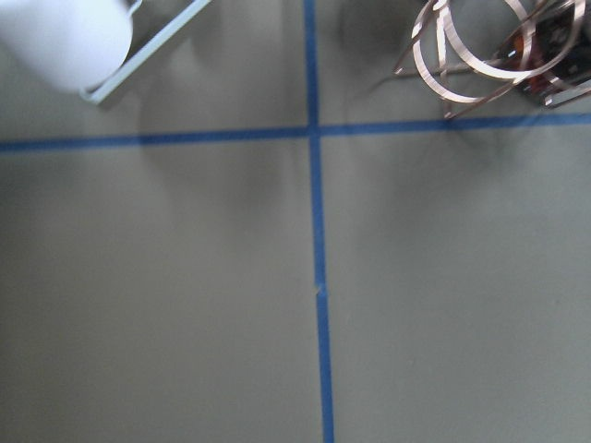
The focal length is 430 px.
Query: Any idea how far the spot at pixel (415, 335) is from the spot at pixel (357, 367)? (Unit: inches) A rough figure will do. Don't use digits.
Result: two inches
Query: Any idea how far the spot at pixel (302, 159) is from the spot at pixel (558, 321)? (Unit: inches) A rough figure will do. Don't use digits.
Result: eleven inches
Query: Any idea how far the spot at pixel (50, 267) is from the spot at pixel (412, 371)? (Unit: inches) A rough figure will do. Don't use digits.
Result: thirteen inches
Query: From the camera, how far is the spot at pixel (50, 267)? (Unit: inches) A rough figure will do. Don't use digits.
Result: fourteen inches
